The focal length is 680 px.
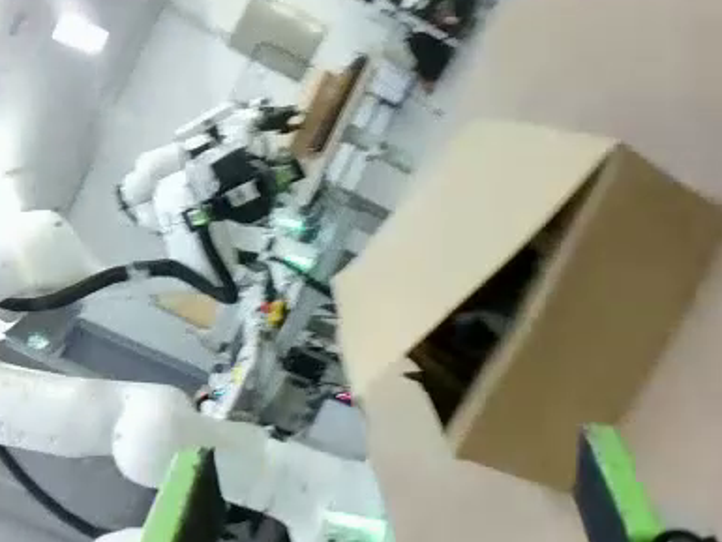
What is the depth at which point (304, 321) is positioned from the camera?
7.598 feet

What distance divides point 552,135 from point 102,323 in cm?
612.7

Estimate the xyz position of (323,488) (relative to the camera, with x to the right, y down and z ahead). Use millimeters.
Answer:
(-51, 293, 881)

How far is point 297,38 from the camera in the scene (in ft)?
18.20

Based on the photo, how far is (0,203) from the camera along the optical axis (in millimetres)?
3942

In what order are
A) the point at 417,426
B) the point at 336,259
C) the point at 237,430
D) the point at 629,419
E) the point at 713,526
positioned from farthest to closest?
the point at 336,259 → the point at 237,430 → the point at 417,426 → the point at 629,419 → the point at 713,526

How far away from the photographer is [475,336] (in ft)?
1.52

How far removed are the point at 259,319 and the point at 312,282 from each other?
1.482ft

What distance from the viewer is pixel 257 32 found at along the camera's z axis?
5517 millimetres

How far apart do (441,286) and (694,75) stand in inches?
9.19

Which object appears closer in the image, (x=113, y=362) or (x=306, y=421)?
(x=306, y=421)

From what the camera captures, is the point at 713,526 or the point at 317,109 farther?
the point at 317,109

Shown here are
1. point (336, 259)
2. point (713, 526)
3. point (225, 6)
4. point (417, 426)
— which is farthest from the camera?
point (225, 6)

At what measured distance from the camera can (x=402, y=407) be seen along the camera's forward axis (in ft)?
2.22

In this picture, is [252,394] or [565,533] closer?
[565,533]

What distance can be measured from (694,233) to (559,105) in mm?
318

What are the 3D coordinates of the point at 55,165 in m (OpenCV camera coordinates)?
(-2.323, -0.788, 4.757)

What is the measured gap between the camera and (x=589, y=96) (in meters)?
0.56

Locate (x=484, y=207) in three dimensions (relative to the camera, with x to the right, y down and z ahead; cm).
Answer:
(7.7, -4.0, 41.8)

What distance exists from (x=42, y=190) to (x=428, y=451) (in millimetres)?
4878

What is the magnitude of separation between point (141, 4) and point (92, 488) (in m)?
3.68

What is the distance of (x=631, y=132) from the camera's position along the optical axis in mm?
473

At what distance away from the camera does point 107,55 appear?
4.81 m
